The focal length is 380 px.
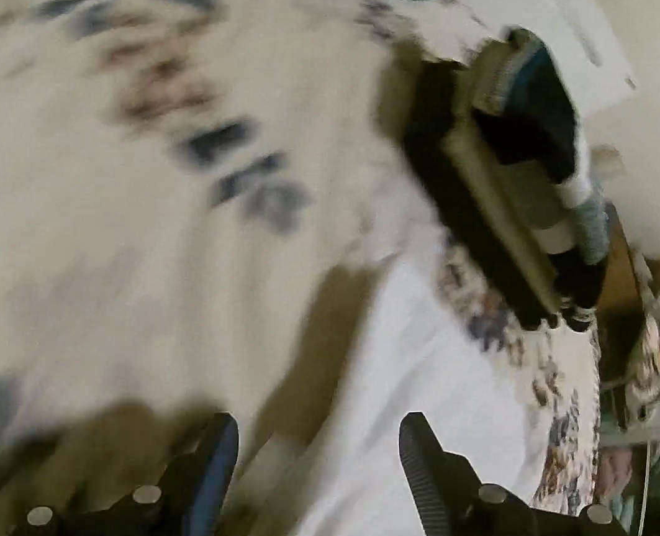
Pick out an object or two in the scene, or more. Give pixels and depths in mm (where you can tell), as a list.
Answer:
- white garment [395, 408]
- floral bedspread [78, 148]: 127 mm

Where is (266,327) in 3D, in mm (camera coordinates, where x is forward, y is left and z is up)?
(165, 28, -26)

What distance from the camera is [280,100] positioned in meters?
0.219

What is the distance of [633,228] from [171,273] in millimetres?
2499

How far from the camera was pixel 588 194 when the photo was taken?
28.1 cm

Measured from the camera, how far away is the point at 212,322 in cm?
14.7

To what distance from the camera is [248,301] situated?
16.3cm

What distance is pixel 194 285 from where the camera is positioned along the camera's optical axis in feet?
0.483

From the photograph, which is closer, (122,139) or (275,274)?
(122,139)

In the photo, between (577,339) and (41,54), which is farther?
(577,339)

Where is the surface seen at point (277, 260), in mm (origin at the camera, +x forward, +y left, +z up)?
(181, 25, 4)

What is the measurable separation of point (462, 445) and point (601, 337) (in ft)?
6.859

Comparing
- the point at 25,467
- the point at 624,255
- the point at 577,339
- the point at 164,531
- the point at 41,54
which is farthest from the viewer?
the point at 624,255

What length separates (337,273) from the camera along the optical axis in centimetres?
20.6

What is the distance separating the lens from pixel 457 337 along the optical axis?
0.268m

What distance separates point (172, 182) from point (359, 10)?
0.339 m

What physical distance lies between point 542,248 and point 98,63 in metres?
0.389

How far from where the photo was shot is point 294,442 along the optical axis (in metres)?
0.158
